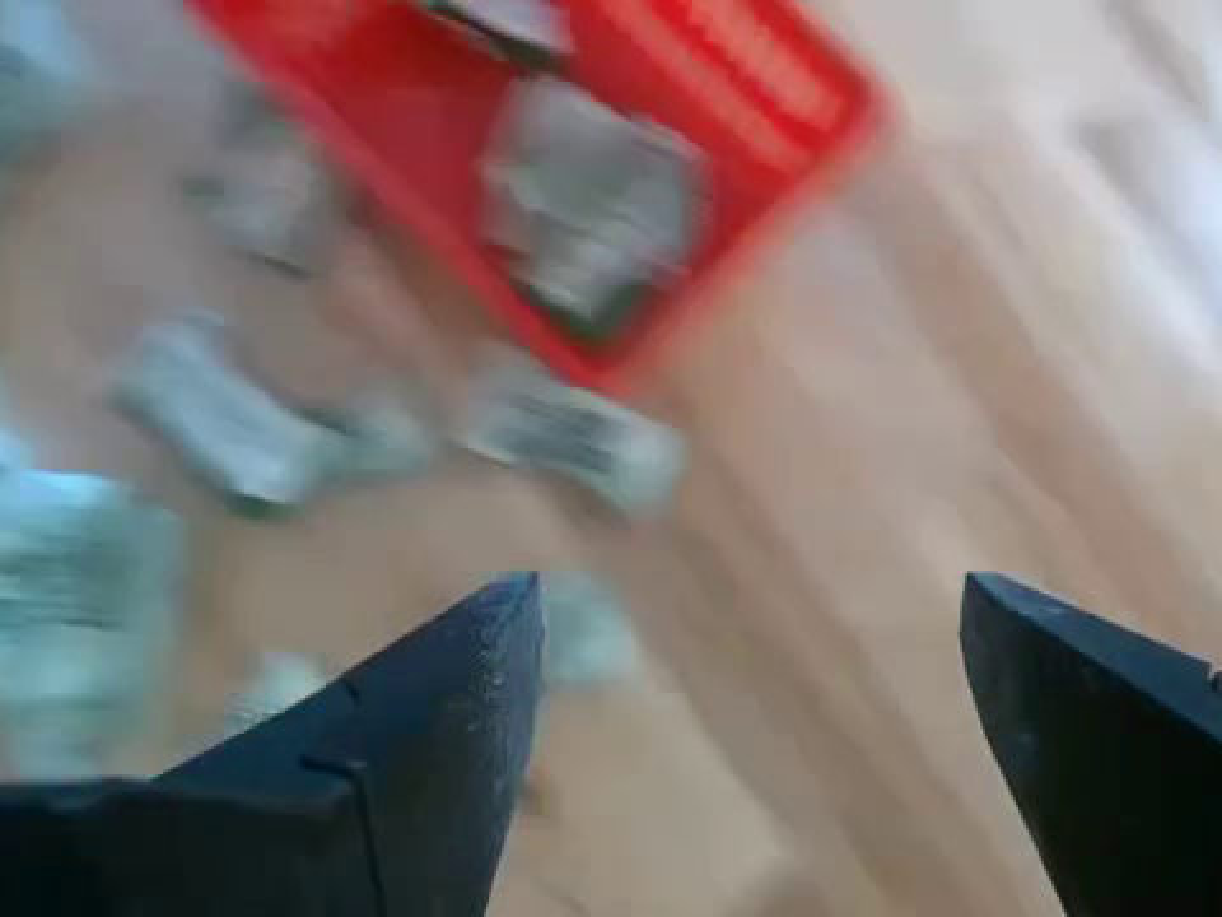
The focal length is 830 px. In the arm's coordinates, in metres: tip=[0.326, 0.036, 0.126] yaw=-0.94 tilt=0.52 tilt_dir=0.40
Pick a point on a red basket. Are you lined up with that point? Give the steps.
Red basket: at (726, 67)
Spot straight below the gripper: (662, 592)
Gap right in the picture: about 0.020 m
Gap up in the picture: about 0.166 m
Picture right, in the arm's axes = (cos(yaw), sin(yaw)) = (cos(-0.94), sin(-0.94)) = (0.590, -0.808)
Picture up, in the arm's axes = (-sin(yaw), cos(yaw)) = (0.808, 0.590)
Move = gap right * picture right + gap up * picture up = 0.020 * (0.590, -0.808) + 0.166 * (0.808, 0.590) = (0.146, 0.082) m
New position = tip + move = (0.326, 0.036) + (0.146, 0.082) = (0.472, 0.118) m
Distance to move = sqrt(0.146^2 + 0.082^2) = 0.167 m
Lined up (within 0.02 m)? 0.167 >= 0.02, so no
